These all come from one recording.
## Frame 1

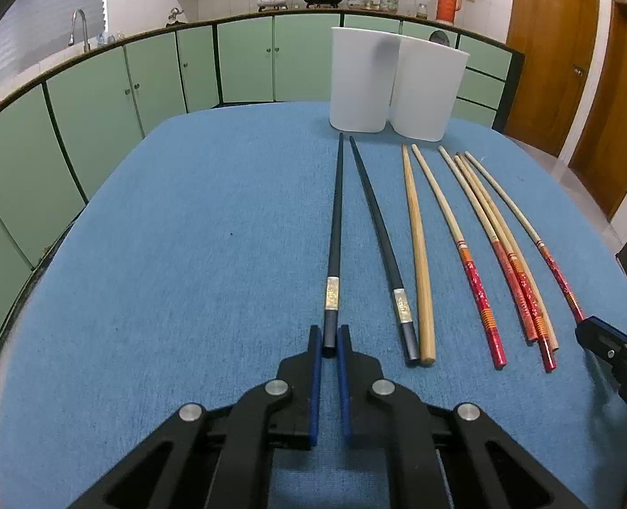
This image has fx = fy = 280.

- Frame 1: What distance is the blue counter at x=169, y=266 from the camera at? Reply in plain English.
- The depth is 6.2 inches.
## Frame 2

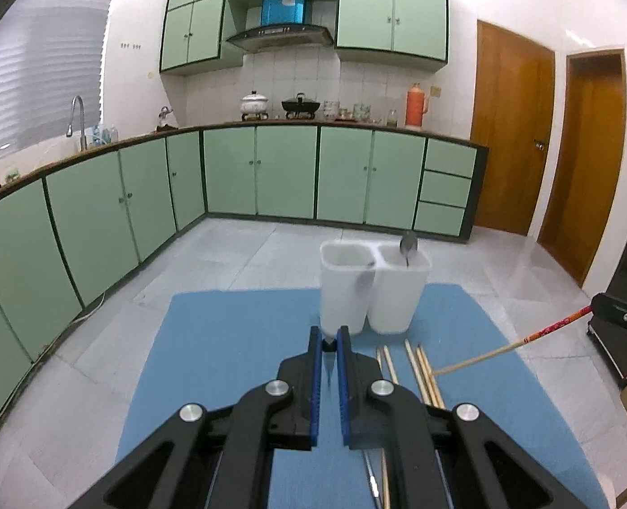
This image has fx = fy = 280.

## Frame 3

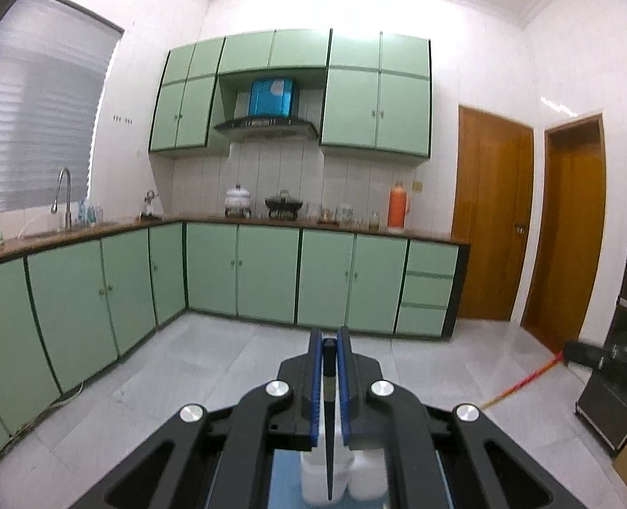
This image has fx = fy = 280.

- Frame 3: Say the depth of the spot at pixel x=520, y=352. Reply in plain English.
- About 65.3 inches.
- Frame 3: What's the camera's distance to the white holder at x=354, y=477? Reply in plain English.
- Somewhere near 11.7 inches.
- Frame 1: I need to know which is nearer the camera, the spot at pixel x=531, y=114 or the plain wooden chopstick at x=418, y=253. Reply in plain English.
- That would be the plain wooden chopstick at x=418, y=253.
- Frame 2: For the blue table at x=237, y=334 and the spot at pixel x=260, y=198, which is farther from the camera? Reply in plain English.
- Probably the spot at pixel x=260, y=198.
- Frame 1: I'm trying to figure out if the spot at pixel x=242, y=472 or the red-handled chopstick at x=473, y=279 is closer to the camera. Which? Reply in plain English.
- Should be the spot at pixel x=242, y=472.
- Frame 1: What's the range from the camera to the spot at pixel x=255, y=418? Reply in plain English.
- Estimated at 2.3 inches.
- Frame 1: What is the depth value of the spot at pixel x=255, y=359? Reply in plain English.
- Maybe 4.7 inches.
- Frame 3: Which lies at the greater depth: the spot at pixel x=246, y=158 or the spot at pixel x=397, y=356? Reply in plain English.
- The spot at pixel x=246, y=158 is deeper.
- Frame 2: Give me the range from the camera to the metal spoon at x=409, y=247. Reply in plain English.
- About 15.4 inches.
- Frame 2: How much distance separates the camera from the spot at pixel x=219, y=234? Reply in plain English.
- 77.0 inches, roughly.
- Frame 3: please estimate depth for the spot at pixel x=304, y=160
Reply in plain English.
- 92.2 inches from the camera.
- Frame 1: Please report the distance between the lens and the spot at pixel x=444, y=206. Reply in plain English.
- Somewhere near 7.6 inches.
